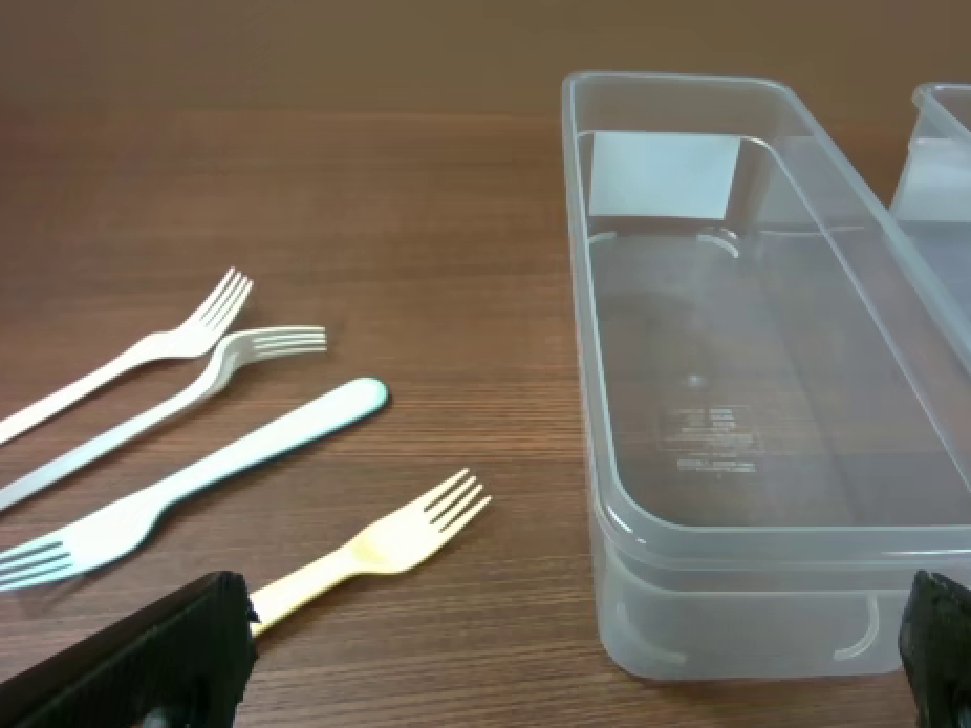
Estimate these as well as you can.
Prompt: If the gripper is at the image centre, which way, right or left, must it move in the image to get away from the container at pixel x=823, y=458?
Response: left

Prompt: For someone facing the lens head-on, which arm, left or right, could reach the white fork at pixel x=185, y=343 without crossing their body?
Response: right

